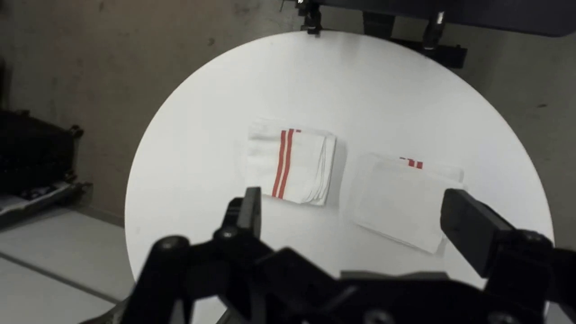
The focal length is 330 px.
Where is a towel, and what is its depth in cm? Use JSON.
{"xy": [290, 151], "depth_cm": 67.2}
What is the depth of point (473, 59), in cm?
132.8
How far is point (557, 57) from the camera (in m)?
1.250
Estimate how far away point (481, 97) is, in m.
0.595
